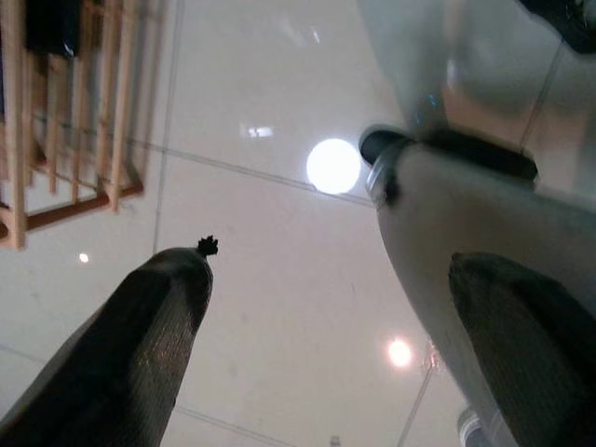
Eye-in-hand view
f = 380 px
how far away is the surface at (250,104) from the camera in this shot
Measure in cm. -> That's 62.2 cm.
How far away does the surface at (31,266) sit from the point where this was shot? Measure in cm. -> It's 82.2 cm away.
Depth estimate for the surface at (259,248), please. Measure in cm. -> 69.1 cm, roughly.
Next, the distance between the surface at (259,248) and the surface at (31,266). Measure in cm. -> My estimate is 53.1 cm.
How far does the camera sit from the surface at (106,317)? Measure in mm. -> The depth is 64 mm.
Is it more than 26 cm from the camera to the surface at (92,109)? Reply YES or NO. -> YES
